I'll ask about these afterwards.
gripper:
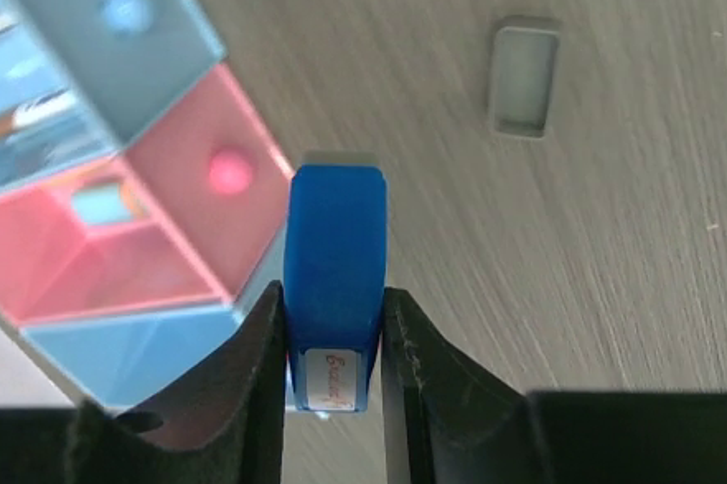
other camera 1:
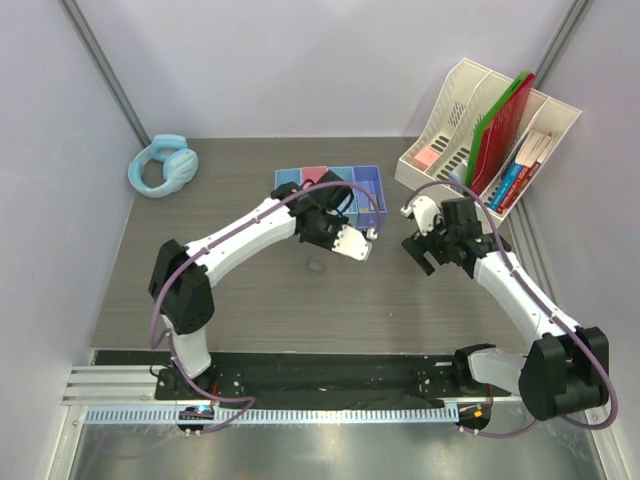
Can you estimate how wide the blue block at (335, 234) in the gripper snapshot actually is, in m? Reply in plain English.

Looks like 0.019 m.

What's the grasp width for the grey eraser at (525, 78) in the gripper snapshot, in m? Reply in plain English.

0.023 m or so.

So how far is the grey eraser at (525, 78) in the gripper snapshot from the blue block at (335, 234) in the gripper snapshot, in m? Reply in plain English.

Just about 0.138 m.

